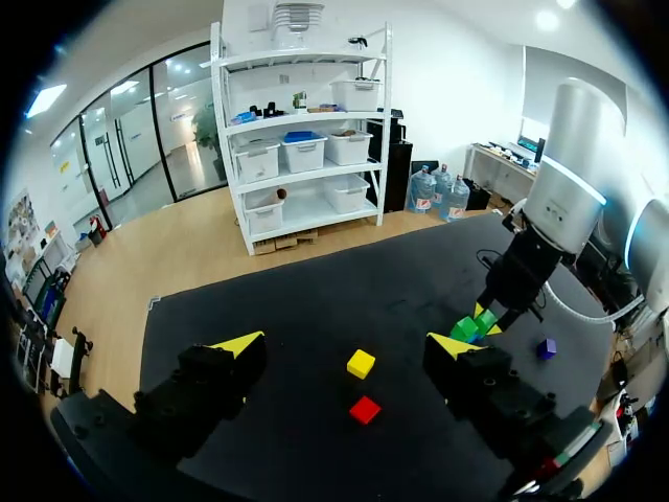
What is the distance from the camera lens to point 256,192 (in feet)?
5.050

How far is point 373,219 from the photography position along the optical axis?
6.667ft

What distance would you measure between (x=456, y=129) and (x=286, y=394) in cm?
274.5

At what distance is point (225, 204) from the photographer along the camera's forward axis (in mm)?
2351

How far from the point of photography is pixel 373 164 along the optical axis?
1.586m

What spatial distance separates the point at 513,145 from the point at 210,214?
383.3cm

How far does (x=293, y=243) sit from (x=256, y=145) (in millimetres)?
794

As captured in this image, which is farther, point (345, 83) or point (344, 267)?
point (345, 83)

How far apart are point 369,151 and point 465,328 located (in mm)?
1832

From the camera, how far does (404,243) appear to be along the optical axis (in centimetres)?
54.9

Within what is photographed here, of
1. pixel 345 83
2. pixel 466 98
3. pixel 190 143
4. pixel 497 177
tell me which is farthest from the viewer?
pixel 497 177

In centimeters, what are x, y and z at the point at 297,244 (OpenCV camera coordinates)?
(-38.0, -9.2, 175.3)

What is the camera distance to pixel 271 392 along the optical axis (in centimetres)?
27.1

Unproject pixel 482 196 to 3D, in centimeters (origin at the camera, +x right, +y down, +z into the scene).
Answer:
(155.6, -67.1, 206.6)

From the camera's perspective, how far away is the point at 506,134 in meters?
2.145

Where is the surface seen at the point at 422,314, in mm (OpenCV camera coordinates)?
(147, 110, 385)

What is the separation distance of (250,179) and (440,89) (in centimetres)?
206.3

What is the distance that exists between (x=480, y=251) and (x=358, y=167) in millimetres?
1237

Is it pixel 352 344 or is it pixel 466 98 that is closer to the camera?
pixel 352 344

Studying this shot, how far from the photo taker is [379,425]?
237mm

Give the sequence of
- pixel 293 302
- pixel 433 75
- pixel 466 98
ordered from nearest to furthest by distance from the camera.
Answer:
pixel 293 302, pixel 433 75, pixel 466 98

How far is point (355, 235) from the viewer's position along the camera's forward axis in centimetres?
183.8

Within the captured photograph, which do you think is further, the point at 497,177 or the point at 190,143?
the point at 497,177
